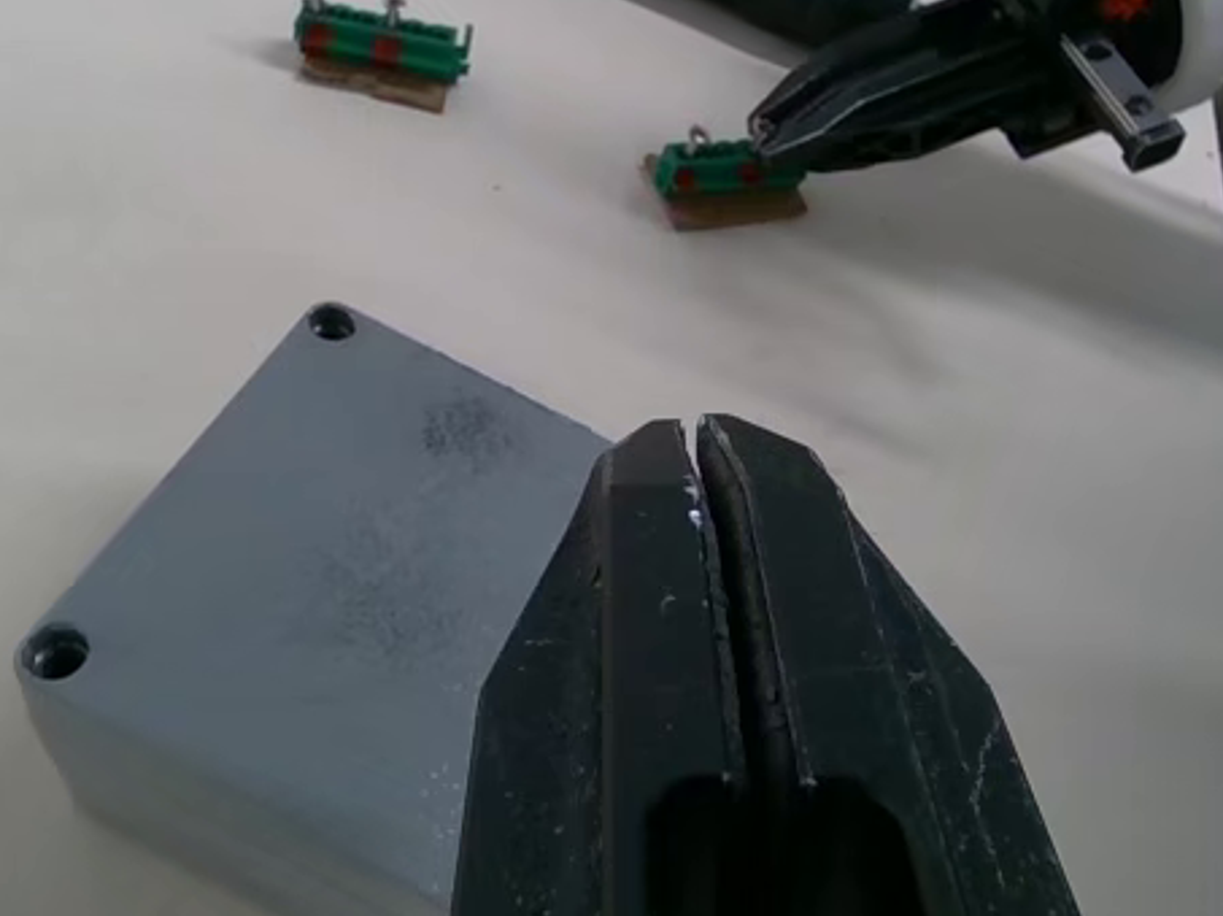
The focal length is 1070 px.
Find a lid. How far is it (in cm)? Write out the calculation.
Pixel: (336, 563)
Endpoints: (201, 867), (460, 366)
Apparent size = √((460 - 201)² + (867 - 366)²) = 564 px
Real size ≈ 8.9 cm
Depth = focal length · real size / apparent size = 1070 · 8.9 / 564 = 16.9 cm
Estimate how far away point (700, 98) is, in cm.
34.8
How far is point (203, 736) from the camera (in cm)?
13.7
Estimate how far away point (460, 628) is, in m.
0.156
